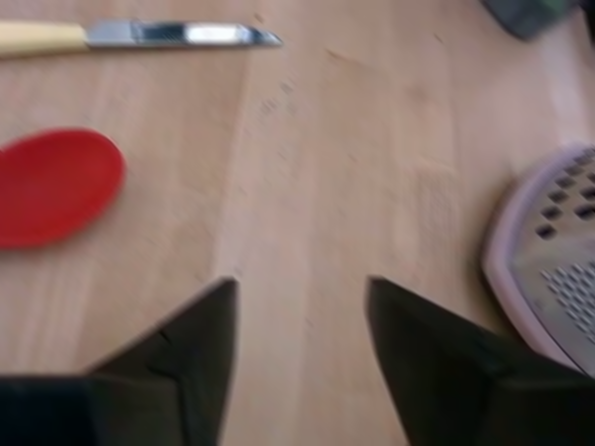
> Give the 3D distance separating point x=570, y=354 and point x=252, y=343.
Straight line: 15.7 cm.
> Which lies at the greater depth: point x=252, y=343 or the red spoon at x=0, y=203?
Point x=252, y=343.
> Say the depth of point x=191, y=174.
Approximately 18.8 cm.
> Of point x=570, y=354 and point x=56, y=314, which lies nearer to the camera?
Point x=56, y=314 is closer.
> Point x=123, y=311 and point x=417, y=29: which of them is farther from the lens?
Probably point x=417, y=29.
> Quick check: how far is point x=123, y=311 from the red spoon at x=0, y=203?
6.2 cm
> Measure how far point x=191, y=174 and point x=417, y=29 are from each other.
I'd say 20.7 cm.
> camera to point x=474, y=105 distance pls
Point x=474, y=105 sits about 28.7 cm away.
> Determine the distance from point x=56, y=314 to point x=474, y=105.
Approximately 28.2 cm.
